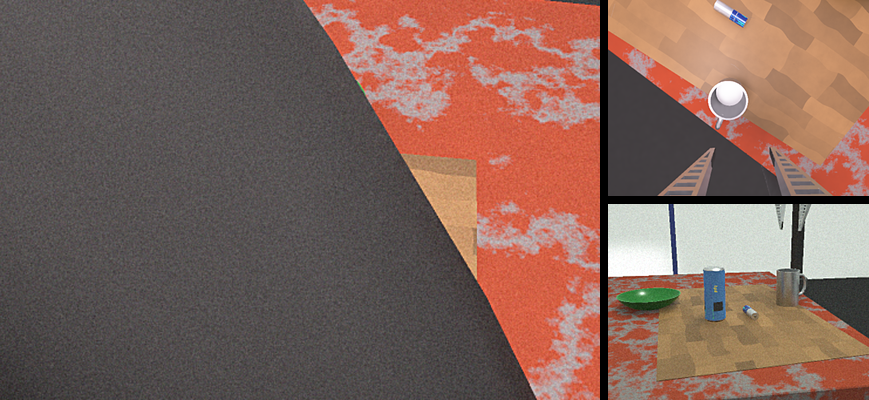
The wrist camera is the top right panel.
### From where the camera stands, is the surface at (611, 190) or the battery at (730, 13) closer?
For the surface at (611, 190) versus the battery at (730, 13), closer to the camera is the battery at (730, 13).

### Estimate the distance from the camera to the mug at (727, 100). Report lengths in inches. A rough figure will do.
The z-distance from the camera to the mug at (727, 100) is 15in.

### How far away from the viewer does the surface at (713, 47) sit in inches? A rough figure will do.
The z-distance from the camera to the surface at (713, 47) is 14in.

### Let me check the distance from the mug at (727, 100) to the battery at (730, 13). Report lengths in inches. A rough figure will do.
The mug at (727, 100) and the battery at (730, 13) are 7in apart.

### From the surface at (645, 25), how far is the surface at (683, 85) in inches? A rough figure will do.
distance from the surface at (645, 25) to the surface at (683, 85) is roughly 6in

